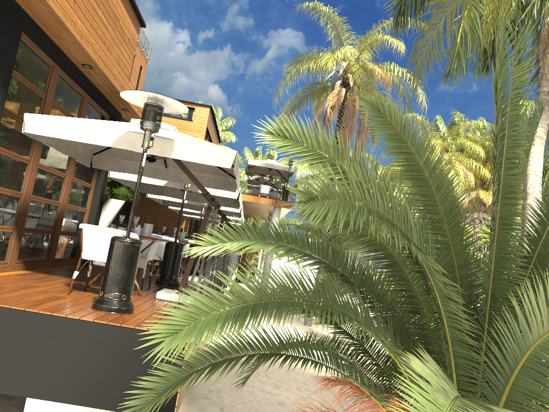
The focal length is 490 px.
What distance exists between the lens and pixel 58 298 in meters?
4.95

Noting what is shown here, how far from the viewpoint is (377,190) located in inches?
114

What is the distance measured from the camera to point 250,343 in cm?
374

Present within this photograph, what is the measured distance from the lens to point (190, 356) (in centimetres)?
367

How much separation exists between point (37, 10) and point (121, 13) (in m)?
3.39

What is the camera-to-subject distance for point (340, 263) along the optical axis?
429cm

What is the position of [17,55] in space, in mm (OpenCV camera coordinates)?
(-2995, -1746, 5650)

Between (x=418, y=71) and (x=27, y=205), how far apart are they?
19.3ft

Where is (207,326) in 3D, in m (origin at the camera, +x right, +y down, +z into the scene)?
(-0.39, 0.70, 2.85)

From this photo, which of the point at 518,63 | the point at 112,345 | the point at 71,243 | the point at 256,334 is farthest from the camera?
the point at 256,334

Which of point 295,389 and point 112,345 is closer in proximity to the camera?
point 112,345

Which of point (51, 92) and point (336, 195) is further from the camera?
point (51, 92)

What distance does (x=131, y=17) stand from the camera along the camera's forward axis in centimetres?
903

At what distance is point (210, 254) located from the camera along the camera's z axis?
454 cm

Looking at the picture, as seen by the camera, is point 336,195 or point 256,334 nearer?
point 336,195

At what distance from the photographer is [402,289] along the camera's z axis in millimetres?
4526

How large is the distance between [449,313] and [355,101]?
18.2 m

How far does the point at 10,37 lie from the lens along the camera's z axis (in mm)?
5171

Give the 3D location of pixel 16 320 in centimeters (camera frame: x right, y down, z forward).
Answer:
(-218, 97, 415)

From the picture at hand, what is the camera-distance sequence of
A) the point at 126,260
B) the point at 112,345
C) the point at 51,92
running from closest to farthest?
the point at 112,345 < the point at 126,260 < the point at 51,92

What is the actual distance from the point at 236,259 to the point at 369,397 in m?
14.1

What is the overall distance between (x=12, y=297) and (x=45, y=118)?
6.52 feet

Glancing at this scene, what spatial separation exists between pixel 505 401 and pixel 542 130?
8900 millimetres
